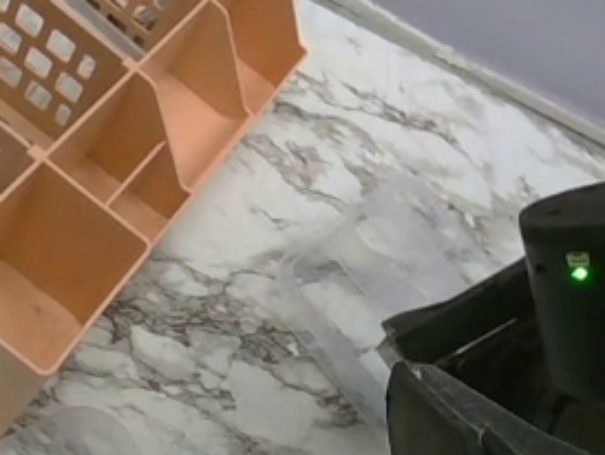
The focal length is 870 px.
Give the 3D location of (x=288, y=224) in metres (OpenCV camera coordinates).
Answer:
(-0.010, -0.002, 0.551)

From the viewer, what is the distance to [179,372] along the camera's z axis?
45.5 centimetres

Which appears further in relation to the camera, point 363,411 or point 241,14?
point 241,14

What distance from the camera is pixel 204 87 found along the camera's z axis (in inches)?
20.51

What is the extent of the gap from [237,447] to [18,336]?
0.128 meters

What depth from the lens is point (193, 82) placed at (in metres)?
0.521

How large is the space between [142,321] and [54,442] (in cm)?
8.6

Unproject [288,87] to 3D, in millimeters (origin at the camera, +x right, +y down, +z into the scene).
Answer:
(-12, -98, 618)

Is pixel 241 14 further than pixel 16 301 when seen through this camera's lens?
Yes

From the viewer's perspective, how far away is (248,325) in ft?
1.621

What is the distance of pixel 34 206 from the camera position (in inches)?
15.43

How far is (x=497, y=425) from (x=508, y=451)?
10mm

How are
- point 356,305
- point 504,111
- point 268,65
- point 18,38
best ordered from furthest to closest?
point 504,111 → point 268,65 → point 356,305 → point 18,38

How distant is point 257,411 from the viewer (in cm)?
46.8

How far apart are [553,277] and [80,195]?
200 millimetres

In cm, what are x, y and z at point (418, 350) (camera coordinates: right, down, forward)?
(5.1, 5.6, 39.8)

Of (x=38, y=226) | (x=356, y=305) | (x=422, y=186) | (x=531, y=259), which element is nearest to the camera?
(x=531, y=259)

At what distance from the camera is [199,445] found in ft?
1.440

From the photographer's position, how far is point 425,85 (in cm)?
70.3

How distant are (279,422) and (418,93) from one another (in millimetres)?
320

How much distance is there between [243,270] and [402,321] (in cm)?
11.7

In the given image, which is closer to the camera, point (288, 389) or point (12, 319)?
point (12, 319)

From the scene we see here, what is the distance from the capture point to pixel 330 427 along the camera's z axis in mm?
488
